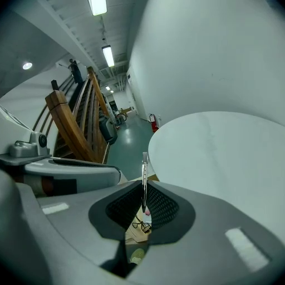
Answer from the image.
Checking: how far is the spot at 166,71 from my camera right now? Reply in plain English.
The camera sees the spot at 166,71 at a depth of 31.8 inches.
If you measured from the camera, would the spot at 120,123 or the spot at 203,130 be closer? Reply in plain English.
The spot at 120,123 and the spot at 203,130 differ in depth, and the closer of them is the spot at 203,130.
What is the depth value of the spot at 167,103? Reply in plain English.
From the viewpoint of this photo, the spot at 167,103 is 44.8 inches away.
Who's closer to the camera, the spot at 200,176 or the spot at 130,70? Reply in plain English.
Out of the spot at 200,176 and the spot at 130,70, closest to the camera is the spot at 200,176.
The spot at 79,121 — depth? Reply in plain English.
The depth of the spot at 79,121 is 41.8 inches.
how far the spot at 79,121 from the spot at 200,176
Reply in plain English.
The estimated distance from the spot at 200,176 to the spot at 79,121 is 56.7 inches.
